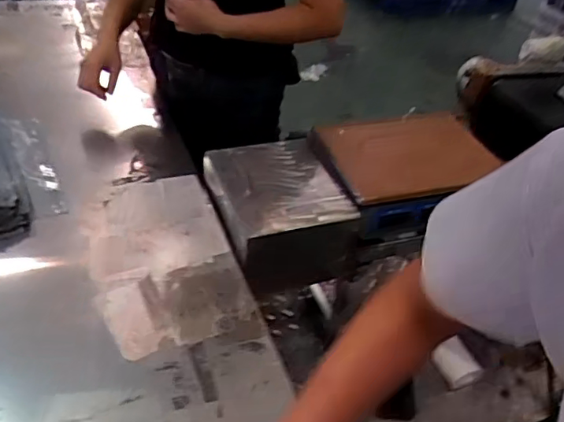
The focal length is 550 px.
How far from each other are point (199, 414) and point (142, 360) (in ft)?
0.383

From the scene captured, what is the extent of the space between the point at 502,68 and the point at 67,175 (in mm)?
971

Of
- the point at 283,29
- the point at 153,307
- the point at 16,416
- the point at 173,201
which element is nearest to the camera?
the point at 16,416

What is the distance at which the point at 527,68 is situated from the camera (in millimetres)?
1294

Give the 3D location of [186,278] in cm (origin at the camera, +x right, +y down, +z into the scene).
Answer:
(-14.9, 10.5, 85.6)

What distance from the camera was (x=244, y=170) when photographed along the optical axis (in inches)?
38.25

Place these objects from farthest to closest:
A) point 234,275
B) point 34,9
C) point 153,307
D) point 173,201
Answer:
1. point 34,9
2. point 173,201
3. point 234,275
4. point 153,307

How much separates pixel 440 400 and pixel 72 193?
2.673ft

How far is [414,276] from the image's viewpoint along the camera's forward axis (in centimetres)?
50.0

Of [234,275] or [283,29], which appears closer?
[234,275]

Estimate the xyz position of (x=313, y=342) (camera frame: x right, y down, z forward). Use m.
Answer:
(0.069, 0.284, 1.190)

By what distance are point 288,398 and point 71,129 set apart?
0.785 metres

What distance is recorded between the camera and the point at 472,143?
1295 millimetres

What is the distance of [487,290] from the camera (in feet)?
1.526

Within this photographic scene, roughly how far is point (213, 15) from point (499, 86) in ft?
2.234

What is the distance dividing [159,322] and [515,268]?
49.9cm

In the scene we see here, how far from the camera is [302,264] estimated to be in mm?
942

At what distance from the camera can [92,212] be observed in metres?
0.970

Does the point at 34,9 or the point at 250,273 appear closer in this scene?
the point at 250,273

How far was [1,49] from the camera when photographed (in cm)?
169.3

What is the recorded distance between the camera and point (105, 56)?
1145 millimetres

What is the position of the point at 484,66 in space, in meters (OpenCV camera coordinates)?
(0.473, -0.337, 1.282)

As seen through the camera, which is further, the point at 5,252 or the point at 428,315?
the point at 5,252
